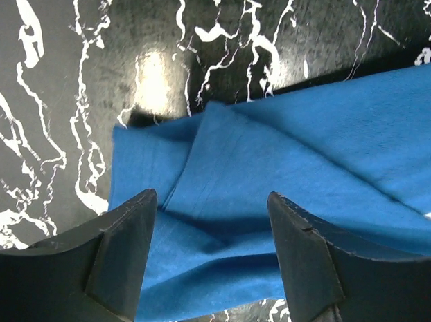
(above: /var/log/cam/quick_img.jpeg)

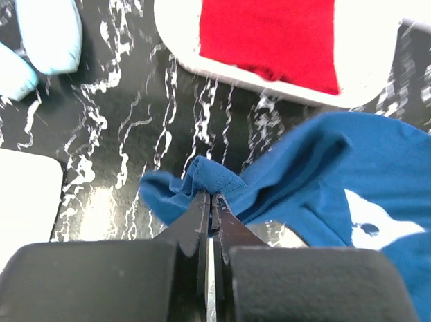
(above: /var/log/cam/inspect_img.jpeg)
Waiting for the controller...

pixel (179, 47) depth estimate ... 35 centimeters
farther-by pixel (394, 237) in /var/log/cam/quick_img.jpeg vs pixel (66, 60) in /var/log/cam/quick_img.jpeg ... 4 centimeters
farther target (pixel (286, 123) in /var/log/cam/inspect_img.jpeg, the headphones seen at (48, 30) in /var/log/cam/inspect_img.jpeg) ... pixel (286, 123) in /var/log/cam/inspect_img.jpeg
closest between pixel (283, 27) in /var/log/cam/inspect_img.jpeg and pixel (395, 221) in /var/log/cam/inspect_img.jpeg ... pixel (395, 221) in /var/log/cam/inspect_img.jpeg
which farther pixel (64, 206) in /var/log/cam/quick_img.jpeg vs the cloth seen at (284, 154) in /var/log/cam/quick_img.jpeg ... pixel (64, 206) in /var/log/cam/quick_img.jpeg
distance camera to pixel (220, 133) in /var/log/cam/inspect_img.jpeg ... 44 centimeters
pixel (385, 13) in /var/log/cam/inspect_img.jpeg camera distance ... 43 centimeters
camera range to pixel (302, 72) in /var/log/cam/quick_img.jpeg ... 17 centimeters
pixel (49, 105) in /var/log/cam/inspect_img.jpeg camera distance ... 39 centimeters
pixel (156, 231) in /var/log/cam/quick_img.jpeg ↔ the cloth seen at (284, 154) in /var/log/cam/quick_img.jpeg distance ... 11 centimeters
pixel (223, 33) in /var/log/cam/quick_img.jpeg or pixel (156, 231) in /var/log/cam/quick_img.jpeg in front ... pixel (223, 33) in /var/log/cam/quick_img.jpeg
